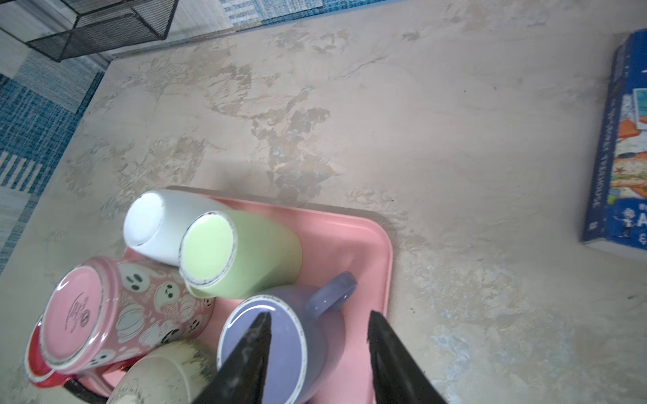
I need the offset from my fingertips to the purple mug seen at (308, 329) along my own left/right, up/down and forward/back axes.
0.2in to the left, 2.4in down, 1.7in forward
from the fingertips, is the pink tray seen at (347, 243) under 4in away
Answer yes or no.
No
Robot, how far are your fingertips from the green mug seen at (241, 256)?
3.9in
how far to the pink mug seen at (122, 307) from the fingertips
7.5in
